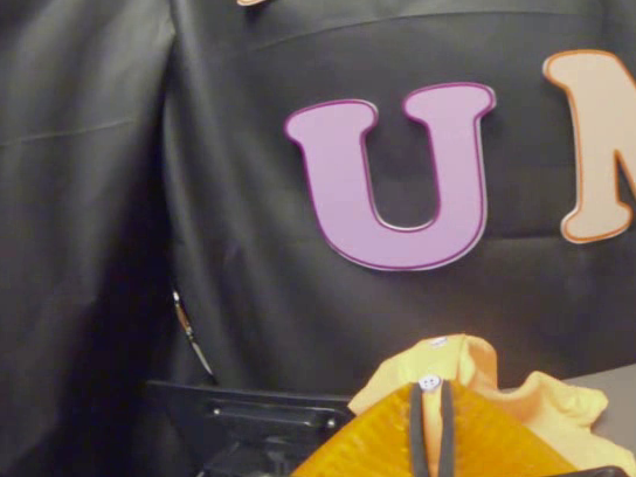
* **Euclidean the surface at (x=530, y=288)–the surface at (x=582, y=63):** 14.8 inches
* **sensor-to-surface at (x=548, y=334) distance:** 19.3 inches
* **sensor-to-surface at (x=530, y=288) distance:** 19.0 inches
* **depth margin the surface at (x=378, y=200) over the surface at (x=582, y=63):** 7.3 inches
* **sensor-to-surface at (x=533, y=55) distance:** 15.4 inches
